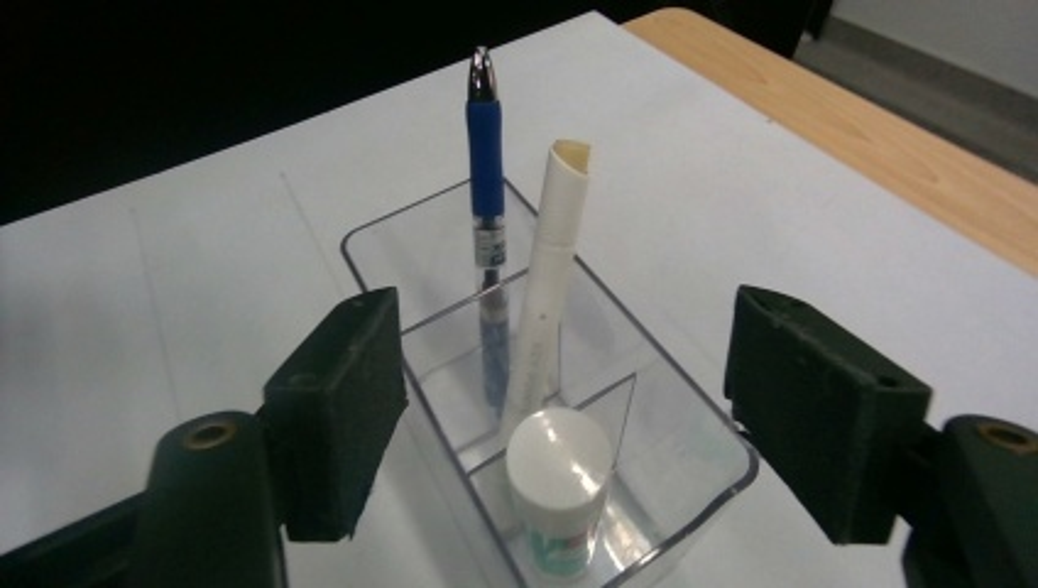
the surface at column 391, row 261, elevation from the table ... 3.3 inches.
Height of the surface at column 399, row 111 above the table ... 0.0 inches.
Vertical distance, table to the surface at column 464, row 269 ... 2.5 inches.
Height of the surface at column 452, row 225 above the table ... 3.4 inches.
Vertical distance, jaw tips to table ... 5.1 inches.
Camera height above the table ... 8.8 inches.
